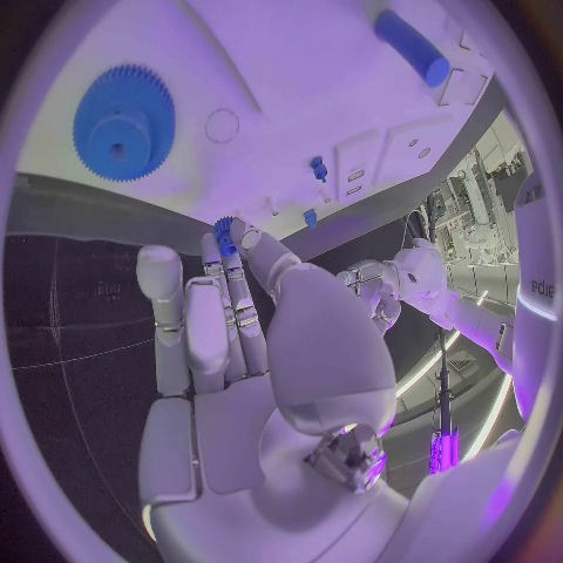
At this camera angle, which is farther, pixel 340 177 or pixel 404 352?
pixel 404 352

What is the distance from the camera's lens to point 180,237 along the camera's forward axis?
19.0cm

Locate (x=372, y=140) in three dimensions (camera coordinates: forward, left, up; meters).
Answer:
(0.120, -0.099, 0.116)

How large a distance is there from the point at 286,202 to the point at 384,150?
138 millimetres

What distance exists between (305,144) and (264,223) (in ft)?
0.434

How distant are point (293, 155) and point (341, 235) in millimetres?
408

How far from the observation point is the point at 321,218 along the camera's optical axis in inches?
11.88

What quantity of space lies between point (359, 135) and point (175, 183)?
0.175 metres

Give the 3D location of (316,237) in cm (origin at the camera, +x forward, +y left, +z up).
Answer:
(42.0, -11.0, 9.5)

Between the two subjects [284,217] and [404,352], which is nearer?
[284,217]

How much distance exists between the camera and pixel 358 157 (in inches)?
5.54

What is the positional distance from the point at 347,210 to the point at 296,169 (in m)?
0.203

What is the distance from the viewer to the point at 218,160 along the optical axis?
10.8 cm

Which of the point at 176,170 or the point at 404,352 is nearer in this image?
the point at 176,170

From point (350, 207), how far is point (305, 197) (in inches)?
5.27

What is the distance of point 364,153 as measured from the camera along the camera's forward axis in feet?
0.444

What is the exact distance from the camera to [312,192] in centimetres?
20.2

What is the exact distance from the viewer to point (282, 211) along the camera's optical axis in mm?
227

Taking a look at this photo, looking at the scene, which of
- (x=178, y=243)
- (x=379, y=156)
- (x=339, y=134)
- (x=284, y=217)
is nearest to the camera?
(x=339, y=134)

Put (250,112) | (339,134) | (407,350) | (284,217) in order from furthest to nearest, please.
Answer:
(407,350)
(284,217)
(339,134)
(250,112)

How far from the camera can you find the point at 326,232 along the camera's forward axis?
40.7 cm

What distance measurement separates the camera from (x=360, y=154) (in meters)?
0.137

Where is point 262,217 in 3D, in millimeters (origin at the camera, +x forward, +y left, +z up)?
(224, 20, 74)
